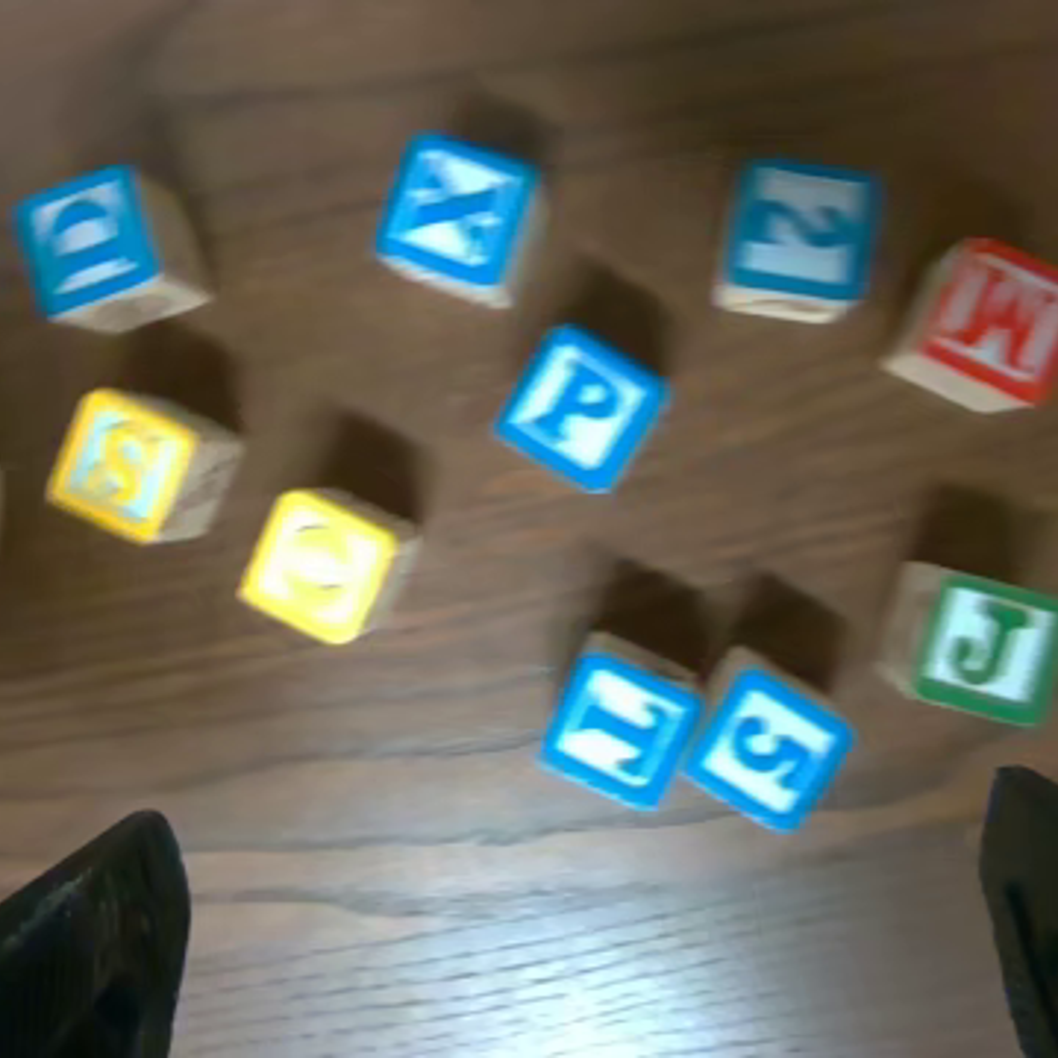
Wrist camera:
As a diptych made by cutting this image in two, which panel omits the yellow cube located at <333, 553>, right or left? right
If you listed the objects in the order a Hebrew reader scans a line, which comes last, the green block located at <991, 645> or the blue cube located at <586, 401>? the blue cube
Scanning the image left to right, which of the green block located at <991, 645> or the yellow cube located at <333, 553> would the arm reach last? the green block
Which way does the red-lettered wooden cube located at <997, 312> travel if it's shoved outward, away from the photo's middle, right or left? right
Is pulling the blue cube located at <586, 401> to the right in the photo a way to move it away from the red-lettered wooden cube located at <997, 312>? no
